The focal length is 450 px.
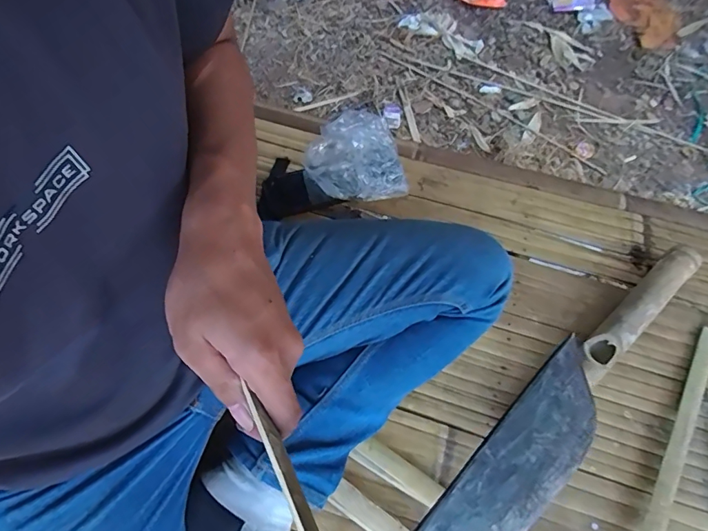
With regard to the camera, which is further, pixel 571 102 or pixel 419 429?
pixel 571 102

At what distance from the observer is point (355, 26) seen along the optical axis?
196.3 centimetres

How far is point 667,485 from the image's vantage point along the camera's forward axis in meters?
0.588

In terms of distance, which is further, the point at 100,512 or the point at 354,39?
the point at 354,39

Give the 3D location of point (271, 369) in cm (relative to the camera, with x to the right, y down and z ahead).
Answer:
(-4.6, 5.8, 24.7)

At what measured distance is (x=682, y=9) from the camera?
2.181m

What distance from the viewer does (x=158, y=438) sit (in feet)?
1.384

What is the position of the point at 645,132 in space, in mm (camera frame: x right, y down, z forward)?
(1089, -502, 1809)

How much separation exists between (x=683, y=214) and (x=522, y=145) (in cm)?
98.2

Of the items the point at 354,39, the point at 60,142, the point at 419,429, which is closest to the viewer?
the point at 60,142

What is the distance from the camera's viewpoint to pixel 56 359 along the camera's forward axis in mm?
269

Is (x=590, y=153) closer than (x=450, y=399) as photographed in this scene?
No

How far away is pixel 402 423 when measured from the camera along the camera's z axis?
605mm

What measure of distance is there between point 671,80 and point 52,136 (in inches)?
89.75

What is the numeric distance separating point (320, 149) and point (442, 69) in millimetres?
1306

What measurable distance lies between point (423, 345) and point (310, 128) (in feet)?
1.489

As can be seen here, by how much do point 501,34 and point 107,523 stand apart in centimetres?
216.5

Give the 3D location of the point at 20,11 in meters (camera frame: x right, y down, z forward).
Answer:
(-0.132, -0.100, 0.168)

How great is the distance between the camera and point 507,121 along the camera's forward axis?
174.4 centimetres

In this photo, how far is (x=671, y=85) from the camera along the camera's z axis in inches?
74.28

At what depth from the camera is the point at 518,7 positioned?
6.918ft

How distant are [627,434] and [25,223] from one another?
71.2cm

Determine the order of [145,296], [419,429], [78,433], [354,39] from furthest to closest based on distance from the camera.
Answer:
[354,39]
[419,429]
[78,433]
[145,296]
